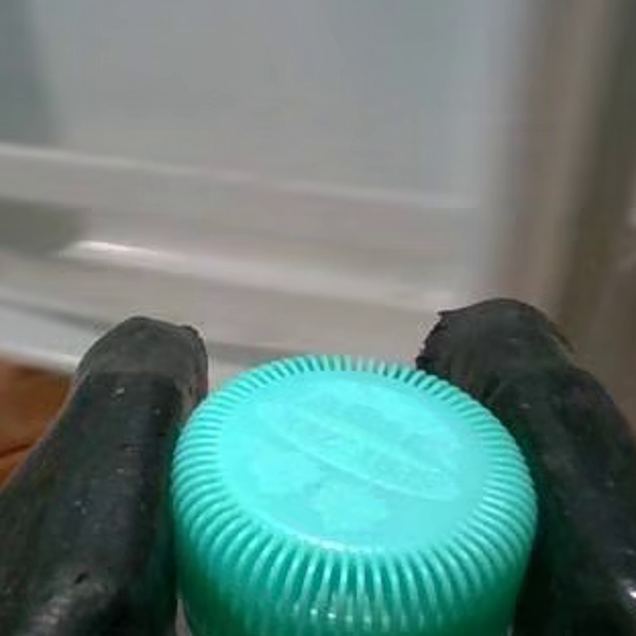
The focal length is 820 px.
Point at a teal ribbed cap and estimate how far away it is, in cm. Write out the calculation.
Pixel: (357, 500)
Edge pixels: (178, 547), (528, 547)
Size in pixels = 528 - 178 = 350 px
Physical size ≈ 2.7 cm
Depth = focal length × physical size / size in pixels = 820 × 2.7 / 350 = 6.3 cm
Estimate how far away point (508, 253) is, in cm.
27.8
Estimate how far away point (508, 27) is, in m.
0.228
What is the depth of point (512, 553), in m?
0.062
